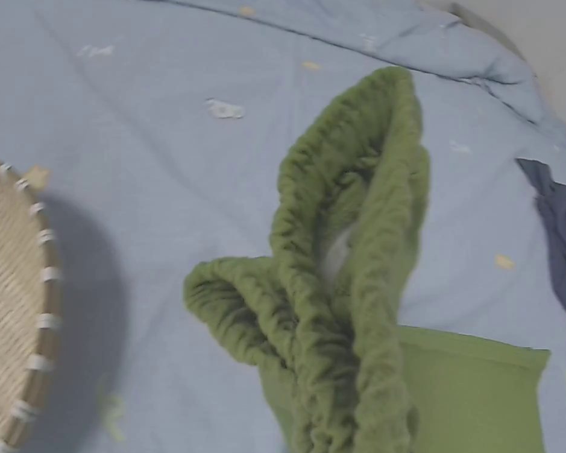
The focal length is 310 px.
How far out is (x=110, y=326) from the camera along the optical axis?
241 millimetres

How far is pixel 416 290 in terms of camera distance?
0.329 m

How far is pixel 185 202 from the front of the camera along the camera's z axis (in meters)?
0.316

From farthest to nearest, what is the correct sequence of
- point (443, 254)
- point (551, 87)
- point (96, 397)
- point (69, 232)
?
point (551, 87) → point (443, 254) → point (69, 232) → point (96, 397)

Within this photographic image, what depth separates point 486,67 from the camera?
68.2cm

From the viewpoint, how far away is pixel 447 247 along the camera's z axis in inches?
14.90

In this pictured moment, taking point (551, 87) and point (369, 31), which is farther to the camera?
point (551, 87)

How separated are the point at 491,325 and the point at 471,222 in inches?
6.42

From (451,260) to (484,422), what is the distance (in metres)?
0.208

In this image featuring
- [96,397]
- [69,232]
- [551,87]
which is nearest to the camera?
[96,397]

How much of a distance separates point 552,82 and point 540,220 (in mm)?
953

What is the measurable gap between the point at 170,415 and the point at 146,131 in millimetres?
292

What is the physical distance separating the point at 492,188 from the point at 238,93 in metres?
0.450

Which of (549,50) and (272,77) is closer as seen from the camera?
(272,77)

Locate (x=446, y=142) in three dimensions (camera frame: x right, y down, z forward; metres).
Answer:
(0.286, -0.163, 0.512)

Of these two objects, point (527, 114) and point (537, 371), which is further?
point (527, 114)

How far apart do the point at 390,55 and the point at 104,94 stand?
52.5 cm

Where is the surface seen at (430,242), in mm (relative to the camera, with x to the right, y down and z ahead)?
(189, 17, 373)

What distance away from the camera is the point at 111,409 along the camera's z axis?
20.7cm

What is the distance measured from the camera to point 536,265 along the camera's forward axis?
423mm

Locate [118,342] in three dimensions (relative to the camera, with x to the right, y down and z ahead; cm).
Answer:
(-13.9, 8.8, 23.6)

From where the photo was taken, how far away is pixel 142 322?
249mm

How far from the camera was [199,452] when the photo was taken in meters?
0.204
